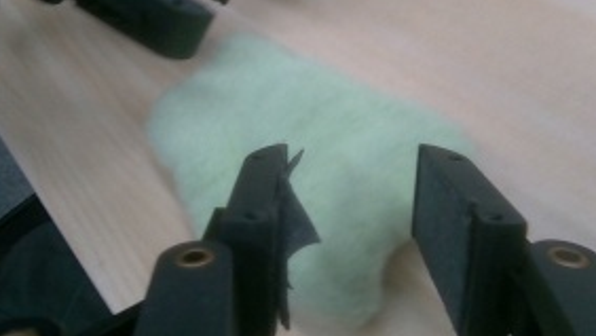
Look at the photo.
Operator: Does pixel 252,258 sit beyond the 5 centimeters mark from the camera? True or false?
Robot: true
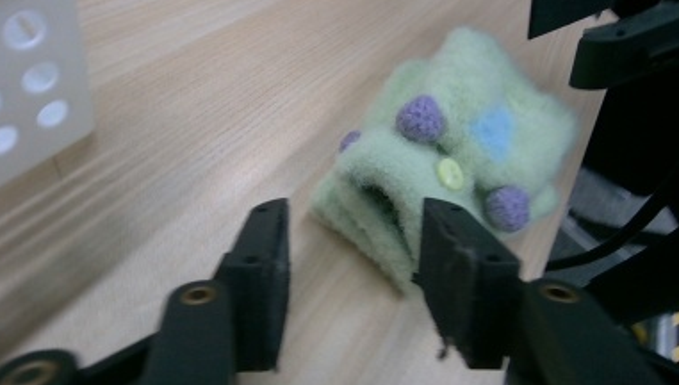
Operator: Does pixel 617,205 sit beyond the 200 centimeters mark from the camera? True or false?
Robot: false
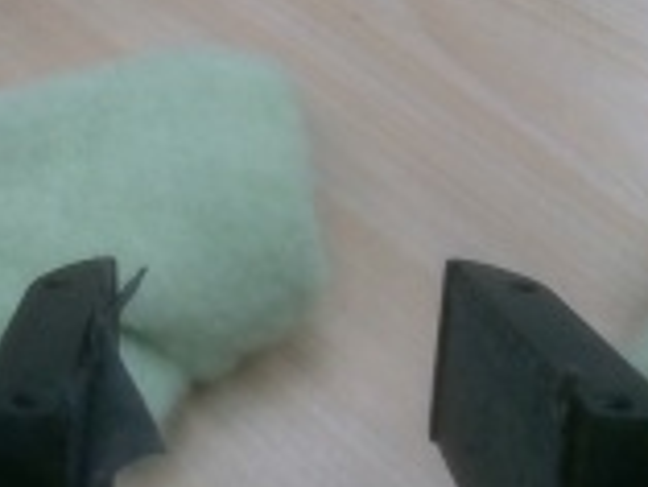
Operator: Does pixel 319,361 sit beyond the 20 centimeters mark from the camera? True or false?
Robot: false
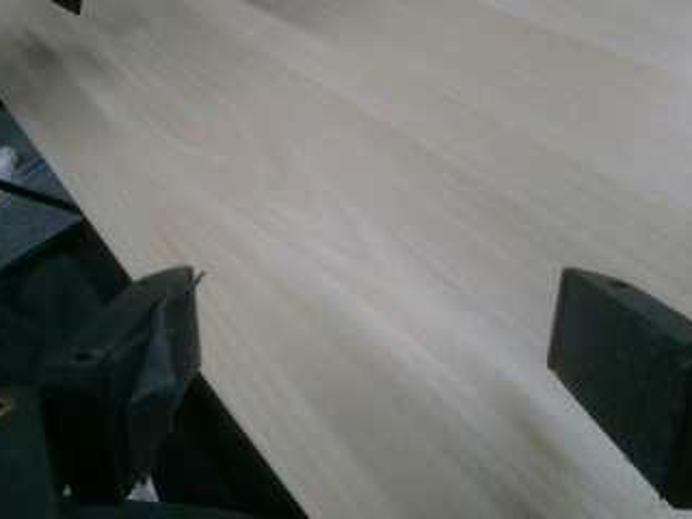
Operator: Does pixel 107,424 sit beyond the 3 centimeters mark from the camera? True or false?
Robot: true
